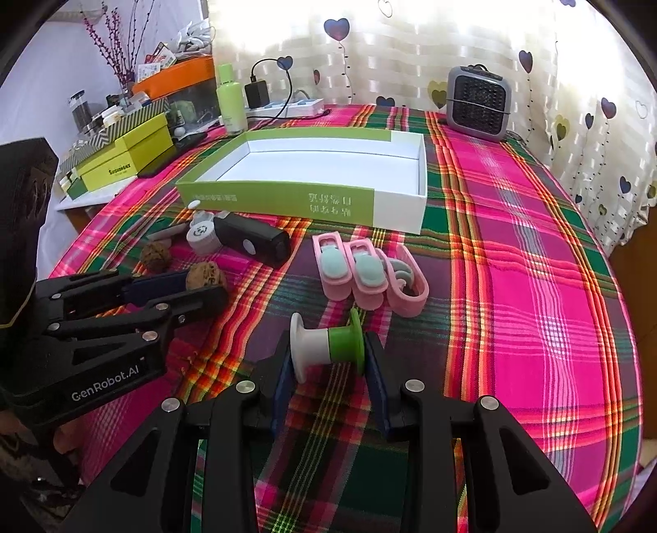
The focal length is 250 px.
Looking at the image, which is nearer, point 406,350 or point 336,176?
point 406,350

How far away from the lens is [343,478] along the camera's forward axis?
0.09 meters

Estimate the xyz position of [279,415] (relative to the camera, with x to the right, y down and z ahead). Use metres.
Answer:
(-0.015, 0.045, 0.072)

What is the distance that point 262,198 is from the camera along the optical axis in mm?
201

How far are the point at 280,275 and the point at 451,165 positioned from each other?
0.24 m

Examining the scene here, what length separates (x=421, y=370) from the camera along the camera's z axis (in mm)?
119

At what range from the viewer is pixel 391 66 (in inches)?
16.57

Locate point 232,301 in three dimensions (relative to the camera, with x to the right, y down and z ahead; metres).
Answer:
(-0.062, 0.017, 0.159)

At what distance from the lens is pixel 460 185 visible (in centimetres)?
22.9

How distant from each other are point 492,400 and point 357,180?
226 millimetres

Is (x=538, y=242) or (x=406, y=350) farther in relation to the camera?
(x=538, y=242)

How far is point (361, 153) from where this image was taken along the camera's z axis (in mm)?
284

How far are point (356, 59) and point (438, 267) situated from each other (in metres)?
0.56

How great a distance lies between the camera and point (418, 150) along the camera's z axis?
0.840ft

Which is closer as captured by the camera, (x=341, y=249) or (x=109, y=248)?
(x=341, y=249)

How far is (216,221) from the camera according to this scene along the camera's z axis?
18.1 cm

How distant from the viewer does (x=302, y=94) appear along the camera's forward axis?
0.54 meters

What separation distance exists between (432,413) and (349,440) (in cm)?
5.6

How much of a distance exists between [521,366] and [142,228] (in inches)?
14.69

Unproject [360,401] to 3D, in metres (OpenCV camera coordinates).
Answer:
(0.017, 0.062, 0.113)

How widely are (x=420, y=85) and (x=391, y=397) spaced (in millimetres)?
652

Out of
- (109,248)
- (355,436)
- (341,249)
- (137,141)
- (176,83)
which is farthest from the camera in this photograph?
(176,83)

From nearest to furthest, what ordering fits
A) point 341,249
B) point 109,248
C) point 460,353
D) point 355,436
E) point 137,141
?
point 355,436 < point 460,353 < point 341,249 < point 109,248 < point 137,141
